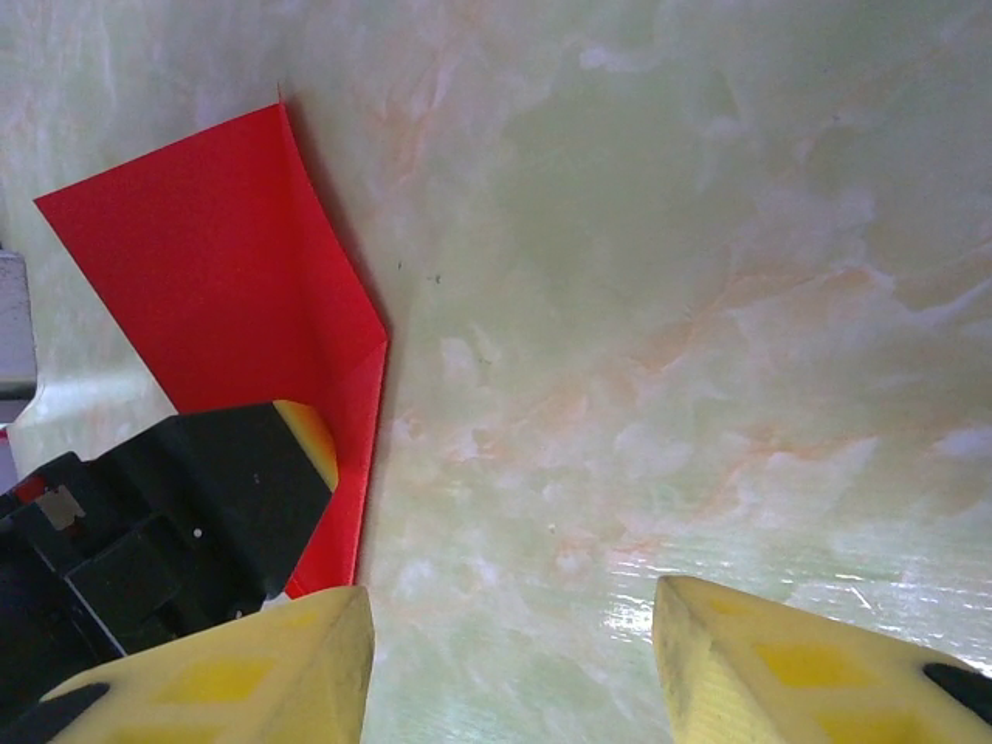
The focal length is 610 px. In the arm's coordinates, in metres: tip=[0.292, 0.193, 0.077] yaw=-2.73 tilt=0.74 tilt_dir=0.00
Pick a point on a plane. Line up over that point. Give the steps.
Plane: at (219, 250)
Where the gripper would land: (688, 490)
Error right in the image ≈ -0.156 m
Error up in the image ≈ 0.062 m
Image right, in the arm's axes = (cos(yaw), sin(yaw)) = (cos(-2.73), sin(-2.73)) = (-0.916, -0.400)
Image up, in the arm's axes = (-sin(yaw), cos(yaw)) = (0.400, -0.916)
Move = error right * image right + error up * image up = -0.156 * (-0.916, -0.400) + 0.062 * (0.400, -0.916) = (0.168, 0.006) m
Target = tip + move = (0.292, 0.193) + (0.168, 0.006) = (0.460, 0.199) m
Distance to move = sqrt(0.168^2 + 0.006^2) = 0.168 m
Already lined up (within 0.02 m)? 0.168 >= 0.02, so no
